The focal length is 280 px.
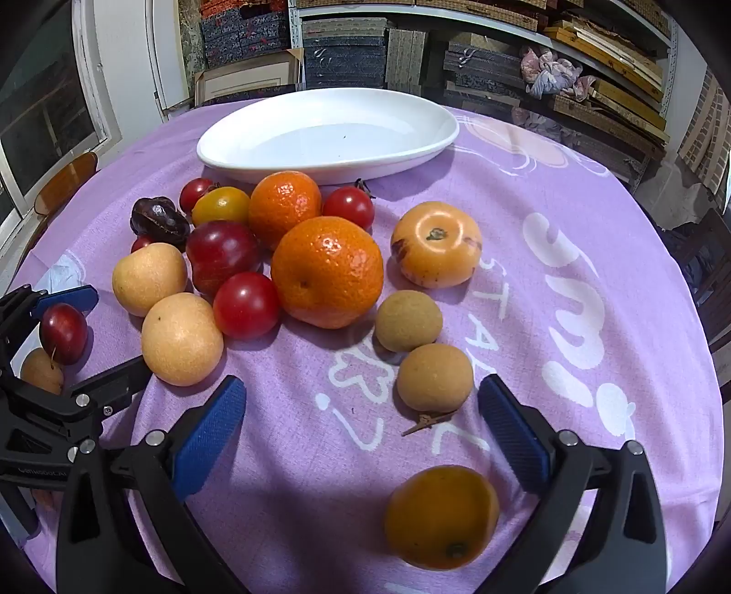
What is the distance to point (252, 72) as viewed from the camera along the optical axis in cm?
96.6

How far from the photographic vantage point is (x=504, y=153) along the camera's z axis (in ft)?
0.866

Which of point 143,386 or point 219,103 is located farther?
point 219,103

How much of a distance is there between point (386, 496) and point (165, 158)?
44.4cm

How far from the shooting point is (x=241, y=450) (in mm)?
96

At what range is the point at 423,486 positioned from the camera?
0.070 m

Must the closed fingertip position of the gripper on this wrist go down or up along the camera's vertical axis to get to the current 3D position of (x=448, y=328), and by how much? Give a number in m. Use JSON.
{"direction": "up", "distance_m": 0.024}

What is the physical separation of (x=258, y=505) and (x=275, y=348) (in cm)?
7.1

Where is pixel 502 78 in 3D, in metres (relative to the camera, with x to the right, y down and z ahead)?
(0.634, -0.996, 0.839)

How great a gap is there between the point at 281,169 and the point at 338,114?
20.8 cm

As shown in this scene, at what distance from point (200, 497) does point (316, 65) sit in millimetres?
1546

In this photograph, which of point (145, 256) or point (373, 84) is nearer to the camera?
point (145, 256)

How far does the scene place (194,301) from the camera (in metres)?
0.111

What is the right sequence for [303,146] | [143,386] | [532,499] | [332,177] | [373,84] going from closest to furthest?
[532,499], [143,386], [332,177], [303,146], [373,84]

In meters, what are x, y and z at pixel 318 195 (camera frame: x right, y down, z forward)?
(-0.024, -0.059, 0.147)

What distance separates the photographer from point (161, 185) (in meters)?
0.220

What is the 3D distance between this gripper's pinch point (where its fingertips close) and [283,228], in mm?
85

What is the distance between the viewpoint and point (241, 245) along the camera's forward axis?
126 mm

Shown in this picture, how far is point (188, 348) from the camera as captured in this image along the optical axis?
101 millimetres

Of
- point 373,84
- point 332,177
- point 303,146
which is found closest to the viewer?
point 332,177

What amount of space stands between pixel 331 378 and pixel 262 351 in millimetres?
35

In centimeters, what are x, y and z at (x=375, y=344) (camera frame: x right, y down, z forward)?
(0.7, 2.0, 12.8)

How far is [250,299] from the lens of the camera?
0.364 feet

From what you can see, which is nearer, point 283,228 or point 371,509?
point 371,509

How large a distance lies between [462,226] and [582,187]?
0.892 feet

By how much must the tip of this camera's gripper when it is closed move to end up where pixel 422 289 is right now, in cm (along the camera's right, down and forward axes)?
(3.1, -4.3, 1.5)

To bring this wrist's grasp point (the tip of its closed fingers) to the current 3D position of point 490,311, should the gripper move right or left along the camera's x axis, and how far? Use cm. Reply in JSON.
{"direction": "right", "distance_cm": 6.6}
